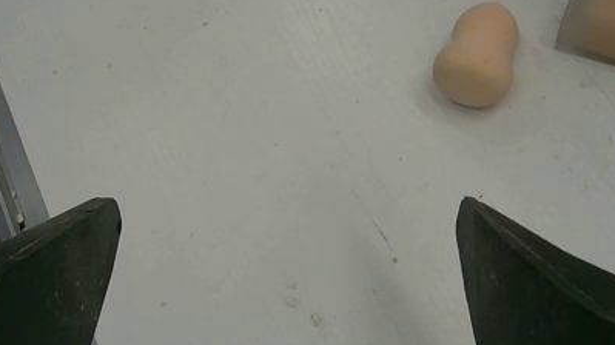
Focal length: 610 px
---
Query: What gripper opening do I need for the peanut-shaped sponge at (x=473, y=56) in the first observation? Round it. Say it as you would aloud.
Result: Four centimetres.
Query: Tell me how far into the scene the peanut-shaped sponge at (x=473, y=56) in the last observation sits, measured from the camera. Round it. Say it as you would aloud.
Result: Twenty-nine centimetres.
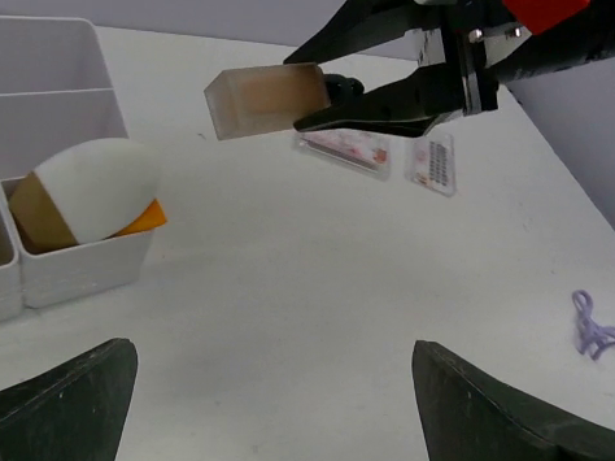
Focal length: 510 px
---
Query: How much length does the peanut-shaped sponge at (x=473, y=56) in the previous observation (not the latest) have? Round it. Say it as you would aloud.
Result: Five centimetres.
